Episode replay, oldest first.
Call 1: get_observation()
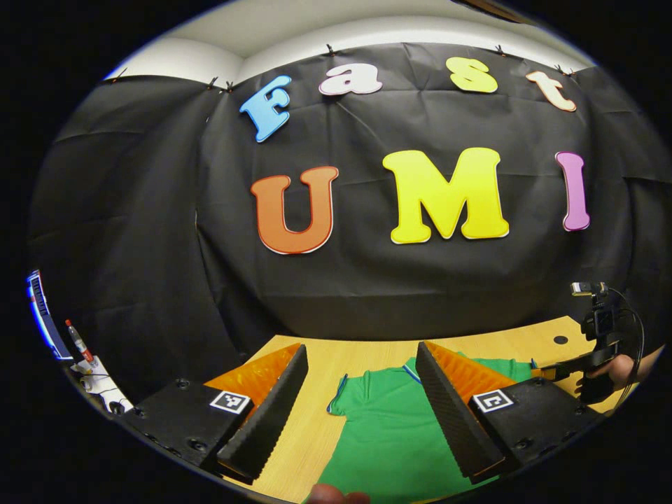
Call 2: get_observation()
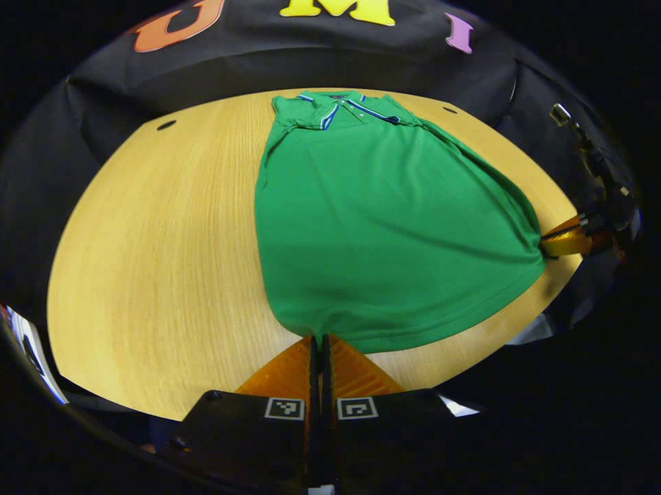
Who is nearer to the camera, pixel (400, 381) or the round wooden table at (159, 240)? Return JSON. {"answer": "pixel (400, 381)"}
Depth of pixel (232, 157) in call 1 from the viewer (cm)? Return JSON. {"answer_cm": 72.5}
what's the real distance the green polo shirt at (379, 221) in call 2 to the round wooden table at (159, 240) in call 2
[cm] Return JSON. {"answer_cm": 21.5}
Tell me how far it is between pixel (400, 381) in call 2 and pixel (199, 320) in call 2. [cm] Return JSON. {"answer_cm": 15.4}
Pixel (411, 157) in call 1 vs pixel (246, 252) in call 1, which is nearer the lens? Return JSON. {"answer": "pixel (411, 157) in call 1"}
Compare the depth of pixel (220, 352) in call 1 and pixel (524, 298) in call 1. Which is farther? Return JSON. {"answer": "pixel (220, 352) in call 1"}
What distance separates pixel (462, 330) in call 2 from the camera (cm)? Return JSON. {"answer_cm": 14.1}
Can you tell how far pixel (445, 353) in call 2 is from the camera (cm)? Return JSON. {"answer_cm": 13.1}
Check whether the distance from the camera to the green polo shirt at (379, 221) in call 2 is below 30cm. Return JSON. {"answer": true}
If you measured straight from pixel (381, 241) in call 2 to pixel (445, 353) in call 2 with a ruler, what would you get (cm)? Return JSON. {"answer_cm": 11.5}
